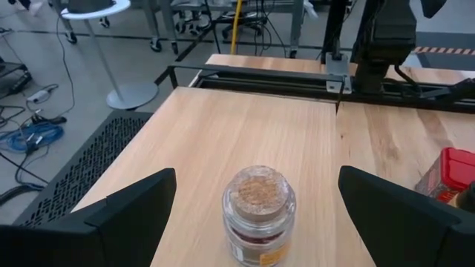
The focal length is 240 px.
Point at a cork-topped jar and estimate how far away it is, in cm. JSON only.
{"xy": [260, 206], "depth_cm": 11.4}
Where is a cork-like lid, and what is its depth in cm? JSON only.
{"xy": [260, 190], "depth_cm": 12.0}
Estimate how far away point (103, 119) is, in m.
1.691
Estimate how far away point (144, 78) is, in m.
2.092
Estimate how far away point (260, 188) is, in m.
0.121
